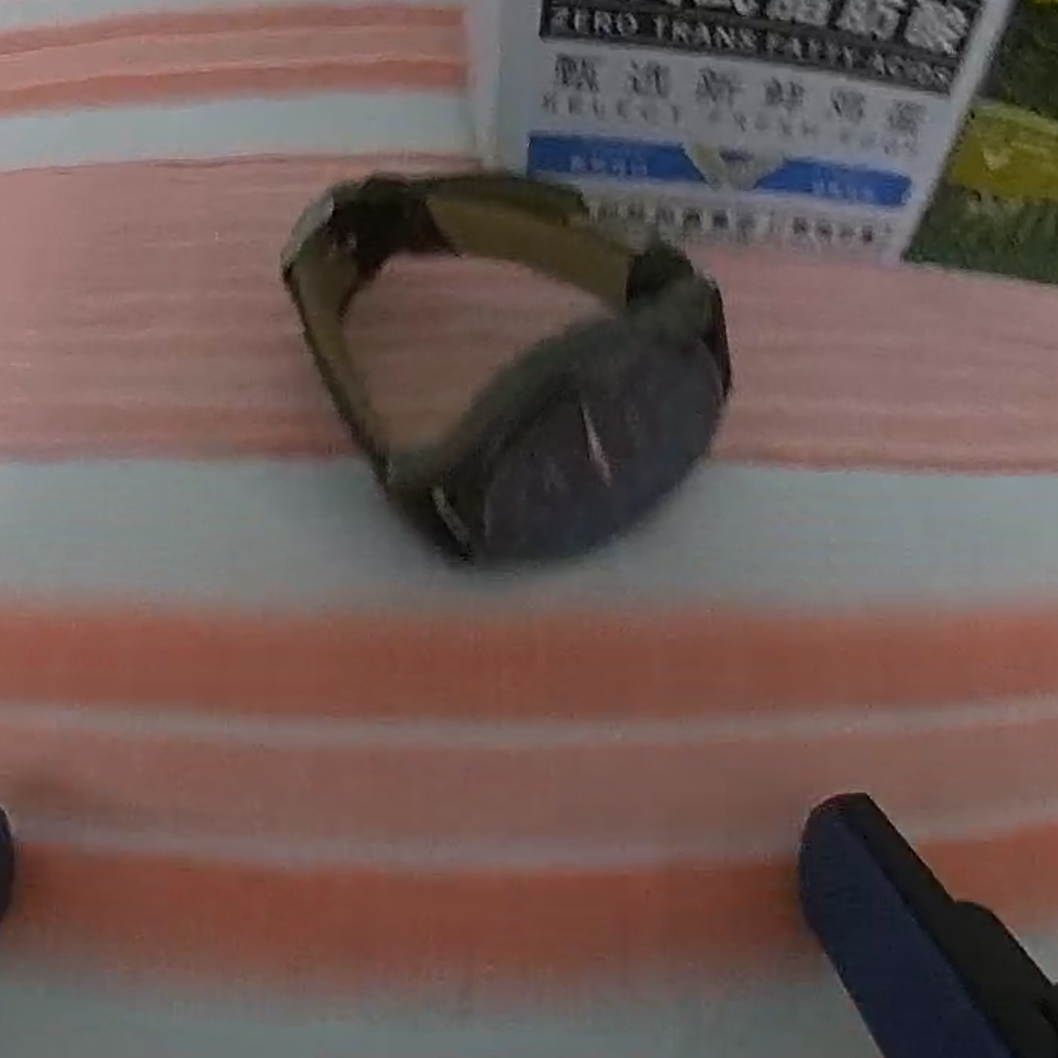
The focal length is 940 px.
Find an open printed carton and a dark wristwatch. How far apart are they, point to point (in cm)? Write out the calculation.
Open printed carton: at (913, 93), depth ≈ 13.4 cm
Dark wristwatch: at (516, 376), depth ≈ 10.6 cm
Offset in the image plane ≈ 9.7 cm
Depth offset = 13.4 - 10.6 = 2.8 cm
Straight-line distance = √(offset in the image plane² + depth offset²) = √(9.7² + 2.8²) = 10.1 cm
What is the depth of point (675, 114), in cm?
14.5
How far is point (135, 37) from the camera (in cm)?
22.2
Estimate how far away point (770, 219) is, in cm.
16.2
